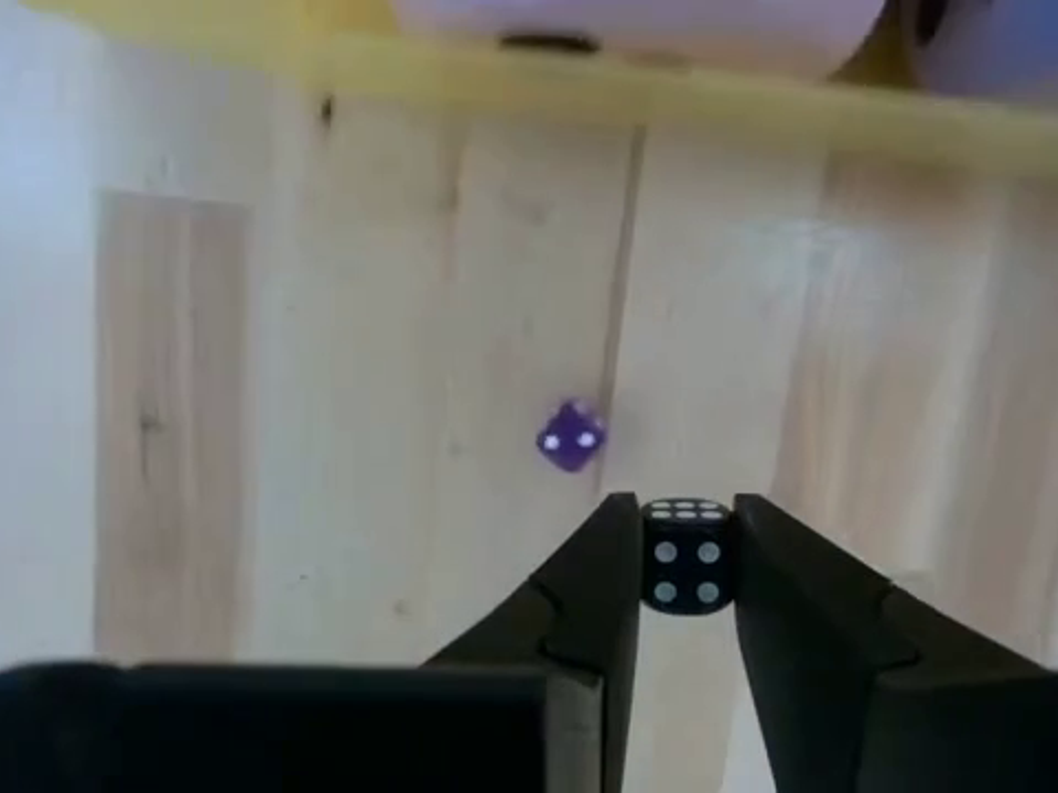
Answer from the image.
Query: the tiny purple die near (569, 437) how wide
Result: Approx. 1.3 cm
Query: Looking at this photo, is the tiny black die near (682, 558) or the tiny purple die near (569, 437) farther from where the picture was taken?
Result: The tiny purple die
Query: The tiny black die near (682, 558) to the tiny purple die near (569, 437), how far?
Result: Approx. 7.3 cm
